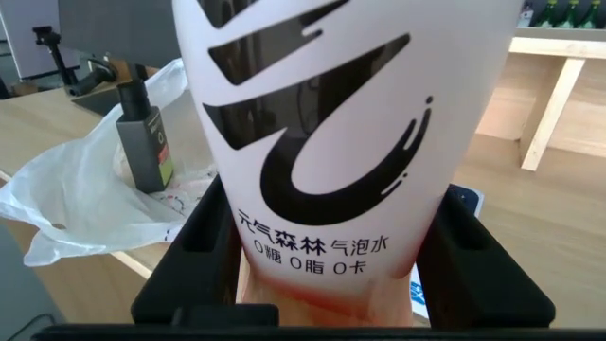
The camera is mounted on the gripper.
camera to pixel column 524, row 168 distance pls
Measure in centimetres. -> Approximately 48.0 cm.
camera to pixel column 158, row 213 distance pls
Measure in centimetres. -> Approximately 37.3 cm.
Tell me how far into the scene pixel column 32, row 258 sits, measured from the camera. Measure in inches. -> Approximately 10.4 in.
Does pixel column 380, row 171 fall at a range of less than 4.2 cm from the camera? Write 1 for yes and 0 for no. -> 0
